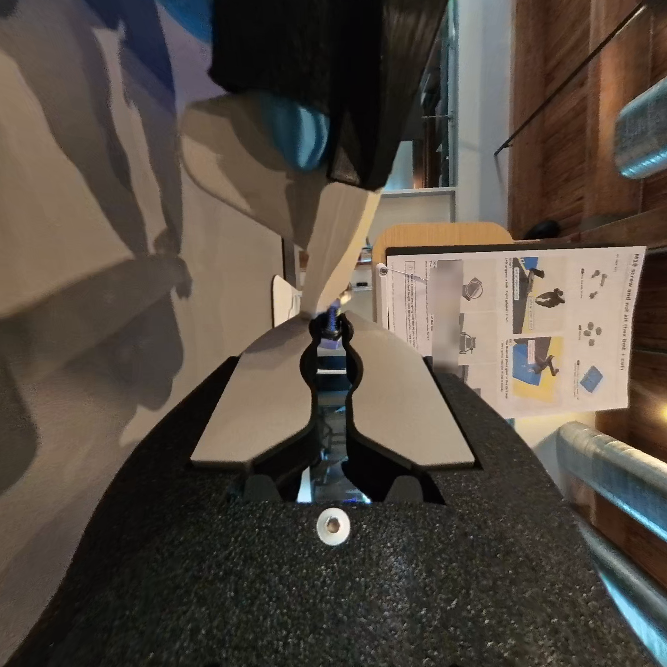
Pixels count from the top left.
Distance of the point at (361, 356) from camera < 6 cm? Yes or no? No
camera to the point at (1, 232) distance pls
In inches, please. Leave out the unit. 3.1
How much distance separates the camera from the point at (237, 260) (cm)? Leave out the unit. 25.4
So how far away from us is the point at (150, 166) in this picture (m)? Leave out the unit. 0.141
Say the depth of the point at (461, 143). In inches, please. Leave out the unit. 143.8
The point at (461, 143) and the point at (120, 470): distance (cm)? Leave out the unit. 470.5
